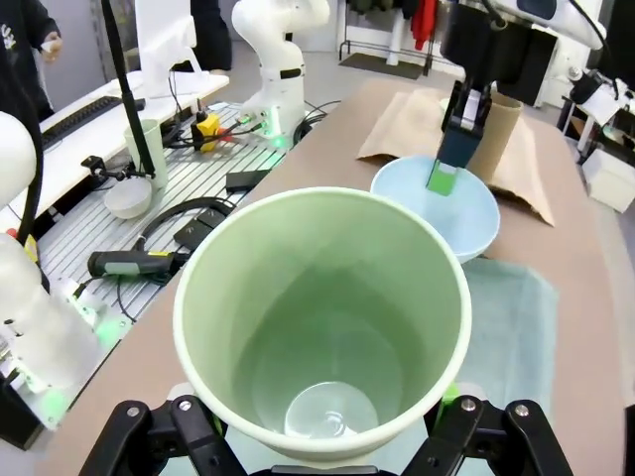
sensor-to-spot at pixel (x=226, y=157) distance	90 cm
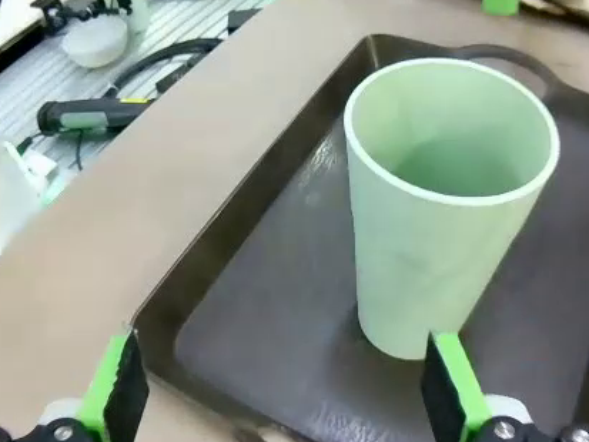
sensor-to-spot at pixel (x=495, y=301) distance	32 cm
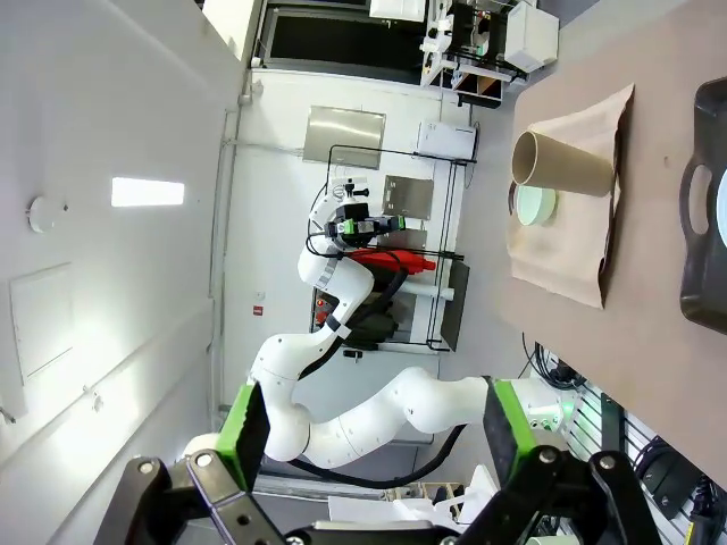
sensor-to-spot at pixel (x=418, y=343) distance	440 cm
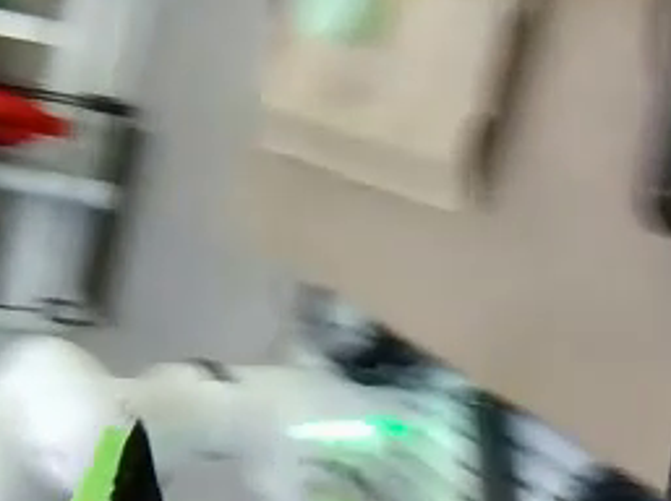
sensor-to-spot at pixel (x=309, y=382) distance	106 cm
